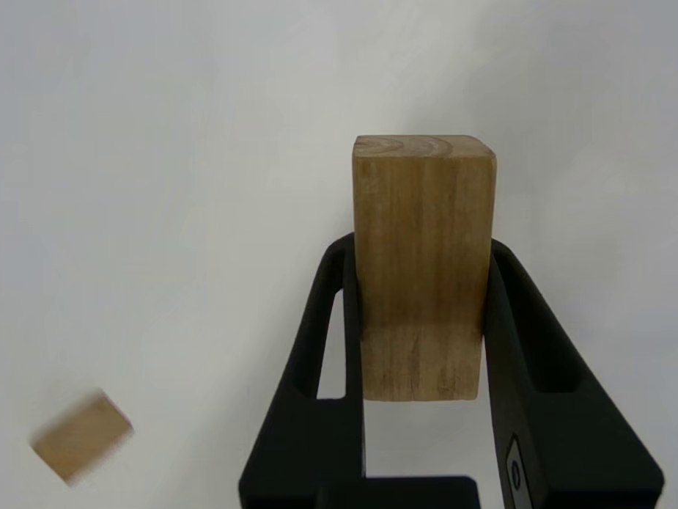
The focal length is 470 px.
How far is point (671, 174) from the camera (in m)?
0.18
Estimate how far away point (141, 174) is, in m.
0.19
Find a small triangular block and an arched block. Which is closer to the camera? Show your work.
Small triangular block: at (81, 436), depth ≈ 22.2 cm
Arched block: at (423, 264), depth ≈ 10.1 cm
Comparison: 10.1 < 22.2
Closer: arched block
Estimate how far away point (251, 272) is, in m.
0.20
